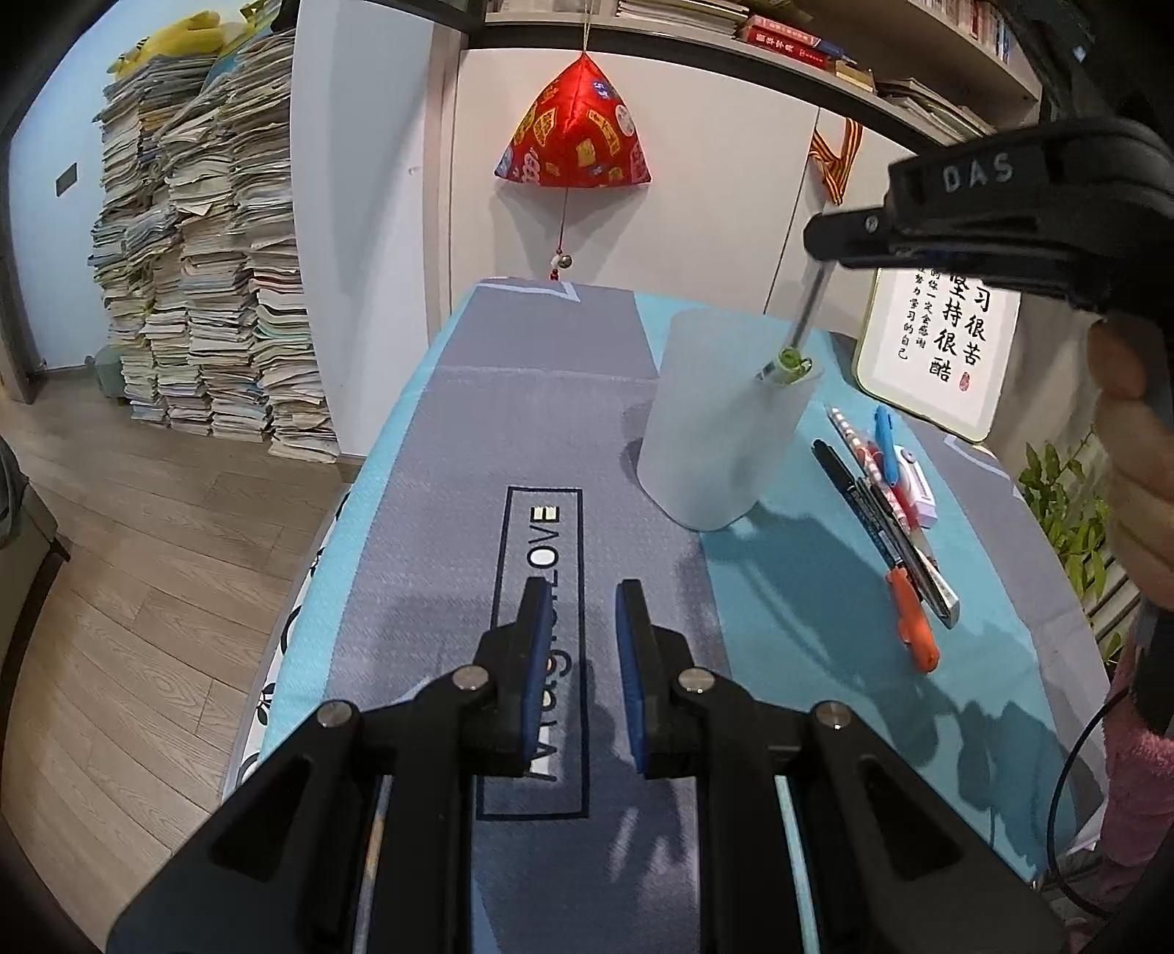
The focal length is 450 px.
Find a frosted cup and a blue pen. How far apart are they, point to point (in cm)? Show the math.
Frosted cup: at (719, 432), depth ≈ 18.9 cm
Blue pen: at (882, 432), depth ≈ 31.1 cm
Offset across the image ≈ 18.4 cm
Depth offset = 31.1 - 18.9 = 12.2 cm
Straight-line distance = sqrt(offset across the image^2 + depth offset^2) = sqrt(18.4^2 + 12.2^2) = 22.1 cm
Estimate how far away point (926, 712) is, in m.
0.156
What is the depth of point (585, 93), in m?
0.384
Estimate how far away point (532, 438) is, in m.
0.265
